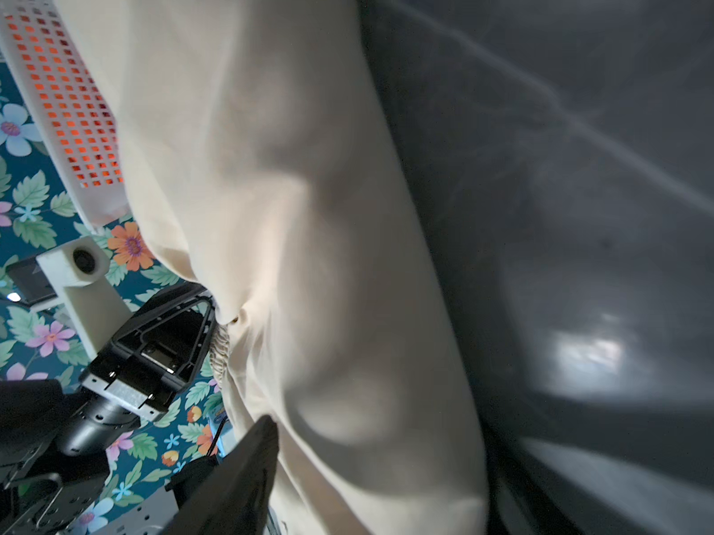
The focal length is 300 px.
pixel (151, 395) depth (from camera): 240 mm
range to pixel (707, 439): 48 mm
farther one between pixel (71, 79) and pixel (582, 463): pixel (71, 79)
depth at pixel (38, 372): 640 mm
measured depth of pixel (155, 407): 243 mm
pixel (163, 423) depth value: 770 mm
